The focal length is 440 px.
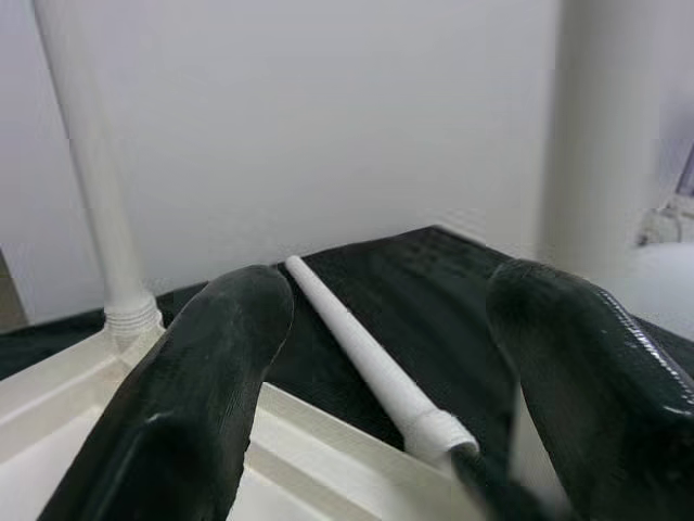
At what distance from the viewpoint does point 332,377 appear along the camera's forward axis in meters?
0.404

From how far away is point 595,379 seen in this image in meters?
0.062

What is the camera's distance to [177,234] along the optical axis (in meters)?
0.499

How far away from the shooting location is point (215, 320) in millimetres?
70

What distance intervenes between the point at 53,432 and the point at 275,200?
1.145ft

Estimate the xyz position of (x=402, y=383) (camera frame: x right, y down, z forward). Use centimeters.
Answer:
(3.9, 10.2, 35.3)

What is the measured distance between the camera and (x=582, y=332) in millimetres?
68

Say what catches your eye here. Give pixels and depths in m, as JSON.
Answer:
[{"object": "thin white leg", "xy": [358, 348], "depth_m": 0.400}]

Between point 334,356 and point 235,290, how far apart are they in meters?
0.362

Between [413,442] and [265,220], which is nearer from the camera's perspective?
[413,442]

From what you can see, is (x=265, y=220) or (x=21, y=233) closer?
(x=21, y=233)

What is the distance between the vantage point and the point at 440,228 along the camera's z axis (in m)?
0.793

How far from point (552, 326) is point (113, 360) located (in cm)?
36.5

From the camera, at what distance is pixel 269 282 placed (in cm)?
8.9

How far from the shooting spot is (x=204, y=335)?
0.219ft

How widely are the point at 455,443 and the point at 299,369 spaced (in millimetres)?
172

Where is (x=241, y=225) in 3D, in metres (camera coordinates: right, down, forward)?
(-0.142, -0.039, 0.552)

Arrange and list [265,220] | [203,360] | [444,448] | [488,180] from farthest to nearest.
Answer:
[488,180] > [265,220] > [444,448] > [203,360]
